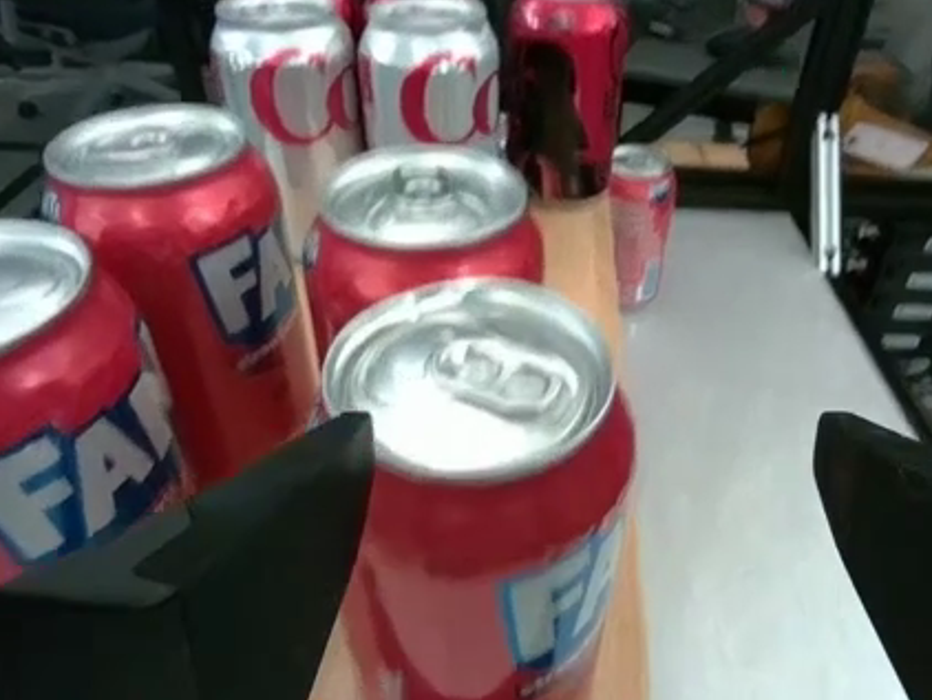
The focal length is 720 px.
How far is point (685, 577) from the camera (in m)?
0.409
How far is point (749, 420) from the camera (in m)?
0.511
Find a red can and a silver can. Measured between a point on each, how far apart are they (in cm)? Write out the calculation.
Red can: at (568, 25), depth ~ 36.6 cm
Silver can: at (431, 65), depth ~ 31.1 cm
Offset across the image ~ 7.5 cm
Depth offset = 36.6 - 31.1 = 5.5 cm
Straight-line distance = sqrt(offset across the image**2 + depth offset**2) = sqrt(7.5**2 + 5.5**2) = 9.3 cm
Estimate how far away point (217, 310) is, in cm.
20.7
